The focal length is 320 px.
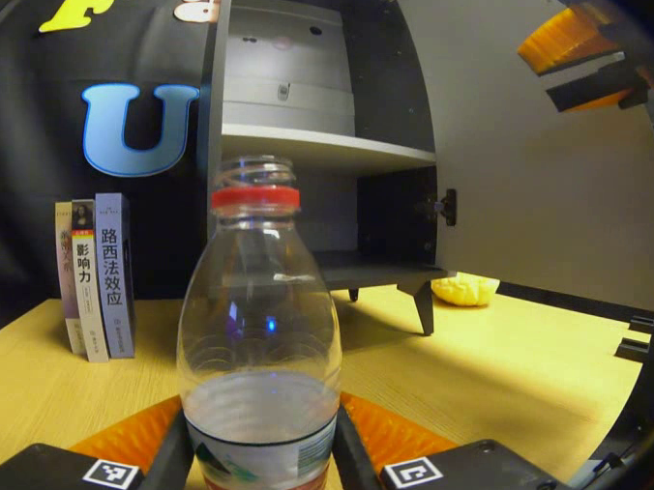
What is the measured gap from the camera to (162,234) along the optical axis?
2.199 ft

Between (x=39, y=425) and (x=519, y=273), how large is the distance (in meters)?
0.59

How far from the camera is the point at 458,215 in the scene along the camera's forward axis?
44.4 centimetres

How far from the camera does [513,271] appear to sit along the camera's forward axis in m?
0.36

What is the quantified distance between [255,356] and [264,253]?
0.04 metres

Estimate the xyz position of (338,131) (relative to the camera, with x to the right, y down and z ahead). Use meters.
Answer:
(0.037, -0.305, 0.698)

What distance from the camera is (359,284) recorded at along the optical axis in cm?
40.8

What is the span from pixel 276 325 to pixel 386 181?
55.6 cm

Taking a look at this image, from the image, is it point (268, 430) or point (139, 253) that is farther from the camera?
point (139, 253)

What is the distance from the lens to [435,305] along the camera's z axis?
2.338 ft

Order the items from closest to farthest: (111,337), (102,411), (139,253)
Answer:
(102,411), (111,337), (139,253)

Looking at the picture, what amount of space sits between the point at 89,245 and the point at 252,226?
0.34 meters

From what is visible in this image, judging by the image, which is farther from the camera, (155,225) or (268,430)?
(155,225)

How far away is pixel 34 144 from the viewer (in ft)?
1.55

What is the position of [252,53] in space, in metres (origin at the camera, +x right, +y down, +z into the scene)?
(-0.148, -0.521, 0.592)

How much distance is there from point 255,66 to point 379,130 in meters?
0.33

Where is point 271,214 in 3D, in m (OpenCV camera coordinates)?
(-0.018, -0.012, 0.101)

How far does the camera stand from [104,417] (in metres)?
0.21

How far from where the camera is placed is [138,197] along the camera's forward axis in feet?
2.08

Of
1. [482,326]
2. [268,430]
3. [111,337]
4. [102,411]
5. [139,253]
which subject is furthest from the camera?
[139,253]

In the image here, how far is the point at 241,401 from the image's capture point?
0.279 ft

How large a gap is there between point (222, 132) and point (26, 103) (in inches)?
27.99

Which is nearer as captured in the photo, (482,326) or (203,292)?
(203,292)
